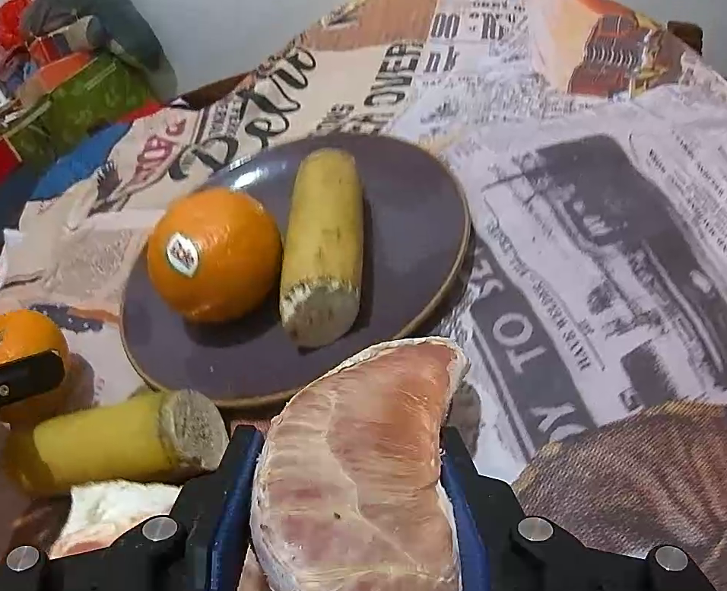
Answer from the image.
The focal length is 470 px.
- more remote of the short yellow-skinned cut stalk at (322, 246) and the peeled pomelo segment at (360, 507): short yellow-skinned cut stalk
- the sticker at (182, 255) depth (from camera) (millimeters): 196
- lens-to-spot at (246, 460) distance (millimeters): 100
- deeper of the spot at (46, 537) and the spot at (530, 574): spot at (46, 537)
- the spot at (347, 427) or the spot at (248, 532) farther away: spot at (347, 427)
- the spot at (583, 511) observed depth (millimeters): 125
